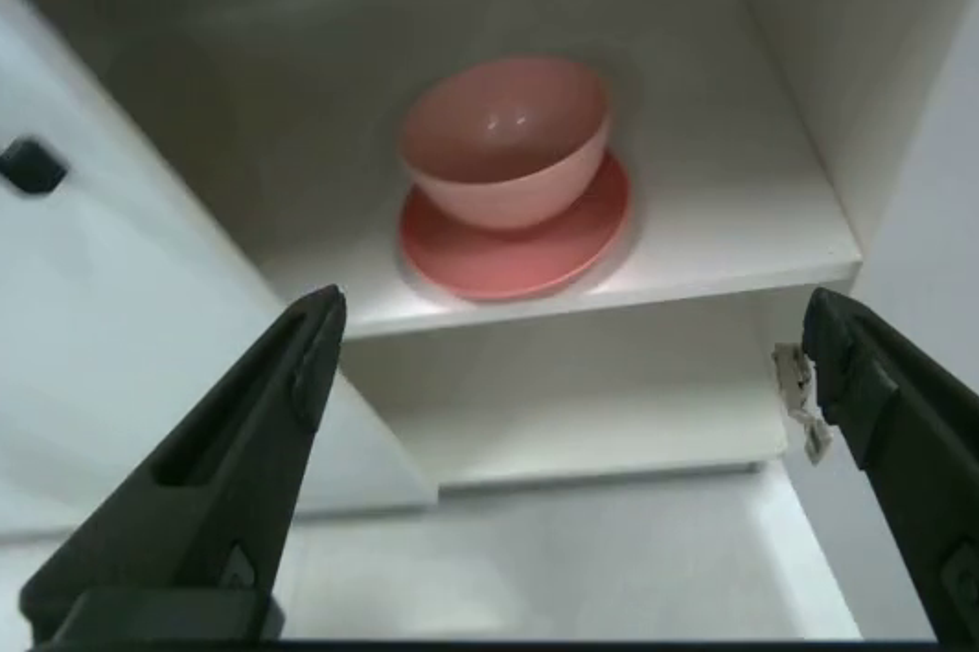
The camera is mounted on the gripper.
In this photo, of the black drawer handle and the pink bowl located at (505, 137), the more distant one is the pink bowl.
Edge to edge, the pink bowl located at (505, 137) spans 14.0 cm.
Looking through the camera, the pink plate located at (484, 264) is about 39.6 cm away.
